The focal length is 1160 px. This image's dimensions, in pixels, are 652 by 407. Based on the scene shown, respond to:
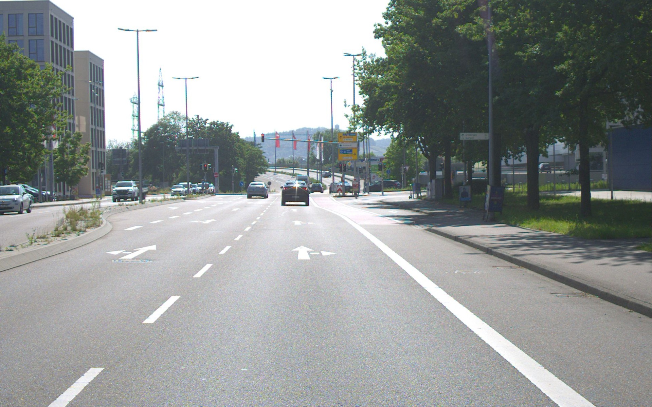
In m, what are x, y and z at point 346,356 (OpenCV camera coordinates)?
(0.20, 1.39, 10.33)

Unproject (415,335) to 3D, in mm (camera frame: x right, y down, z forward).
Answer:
(930, 1369, 11746)

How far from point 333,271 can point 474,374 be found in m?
10.7

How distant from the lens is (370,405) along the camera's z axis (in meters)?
8.07

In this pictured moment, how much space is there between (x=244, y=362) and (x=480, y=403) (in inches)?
98.1

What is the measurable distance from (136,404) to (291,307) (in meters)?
6.27

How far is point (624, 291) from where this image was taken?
1545cm

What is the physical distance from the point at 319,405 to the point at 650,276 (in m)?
10.3

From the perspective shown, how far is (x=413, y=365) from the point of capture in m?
9.92

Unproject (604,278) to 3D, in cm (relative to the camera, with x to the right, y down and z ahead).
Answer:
(416, 117, 1724)

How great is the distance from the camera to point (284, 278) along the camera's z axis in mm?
19009

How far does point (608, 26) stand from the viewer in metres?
34.5

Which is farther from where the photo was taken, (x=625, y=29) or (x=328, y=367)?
(x=625, y=29)

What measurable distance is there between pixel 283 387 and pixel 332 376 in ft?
2.05

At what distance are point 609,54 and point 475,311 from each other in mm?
22224

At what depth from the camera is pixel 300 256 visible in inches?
939

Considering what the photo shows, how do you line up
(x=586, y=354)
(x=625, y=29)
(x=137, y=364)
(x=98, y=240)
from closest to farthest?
(x=137, y=364)
(x=586, y=354)
(x=98, y=240)
(x=625, y=29)

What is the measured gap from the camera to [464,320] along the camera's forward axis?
43.0 feet

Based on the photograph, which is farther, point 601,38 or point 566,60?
point 566,60

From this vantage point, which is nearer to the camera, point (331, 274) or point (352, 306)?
point (352, 306)

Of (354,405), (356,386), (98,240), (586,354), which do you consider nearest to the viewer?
(354,405)

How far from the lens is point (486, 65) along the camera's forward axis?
47.2 m

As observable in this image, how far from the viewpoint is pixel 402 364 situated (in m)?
9.81
